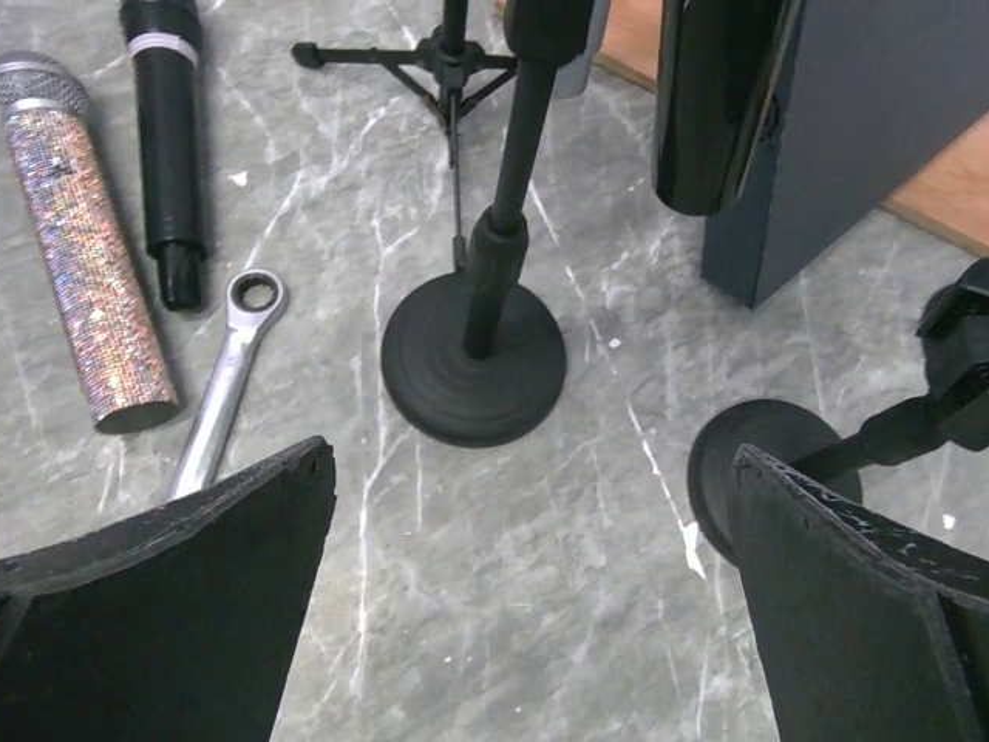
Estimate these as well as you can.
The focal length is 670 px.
Input: If you counted objects on each side of the photo's vertical midline, which side's count, right or left, would leave out the glitter microphone at column 33, row 91? Answer in JSON.
Output: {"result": "right"}
Input: If only the glitter microphone at column 33, row 91 can be moved, which way, right or left, should it go in the camera image to line up with the gripper? Answer in JSON.
Output: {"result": "right"}
Input: Which direction, left or right, in the camera's frame, would you tell someone to slide the gripper so it sits level with the black microphone at column 170, row 169 side to side? Answer in JSON.
Output: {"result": "left"}
